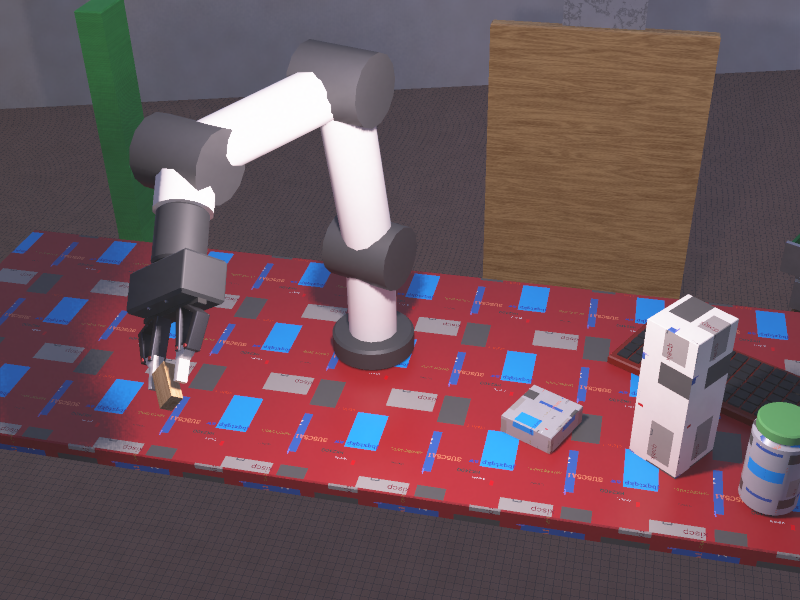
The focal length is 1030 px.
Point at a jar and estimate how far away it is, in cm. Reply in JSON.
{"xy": [773, 460], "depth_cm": 118.4}
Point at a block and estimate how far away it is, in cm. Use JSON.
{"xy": [167, 386], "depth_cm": 110.2}
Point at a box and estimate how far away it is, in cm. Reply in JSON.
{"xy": [682, 384], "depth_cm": 121.5}
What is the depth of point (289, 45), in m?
4.591
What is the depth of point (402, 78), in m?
4.720
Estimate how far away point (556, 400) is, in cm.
137.8
